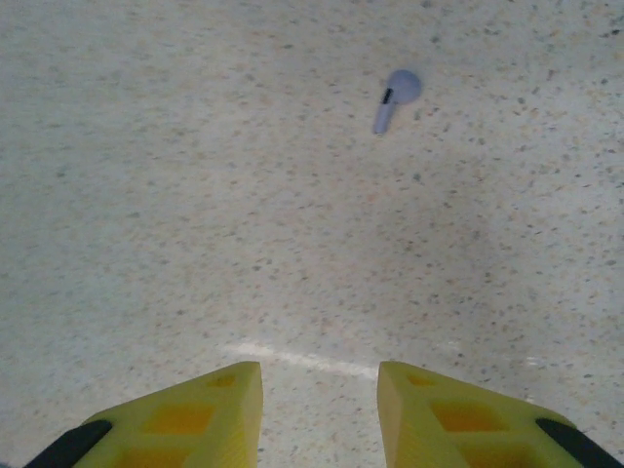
Depth-wise, the speckled tabletop @ (196, 195) or the loose earbud @ (395, 96): which comes first? Reply in plain English.
Answer: Weighing the speckled tabletop @ (196, 195) against the loose earbud @ (395, 96) for camera distance, the nearer is the loose earbud.
Depth-wise, the spot at (351, 368) or the spot at (386, 73): which comes first? Reply in plain English.
Answer: Weighing the spot at (351, 368) against the spot at (386, 73) for camera distance, the nearer is the spot at (386, 73).
Depth-wise, the spot at (591, 384) or the spot at (214, 46): which comes first? Reply in plain English.
Answer: Weighing the spot at (591, 384) against the spot at (214, 46) for camera distance, the nearer is the spot at (591, 384).
Tell me the distance from the viewpoint to the spot at (369, 86). I need it in millimetres. Reply in plain English.
Answer: Measured from the camera, the spot at (369, 86) is 200 mm away.
Find the depth of the spot at (344, 167). I need it in millimetres. Reply in plain English.
Answer: The spot at (344, 167) has a depth from the camera of 212 mm.
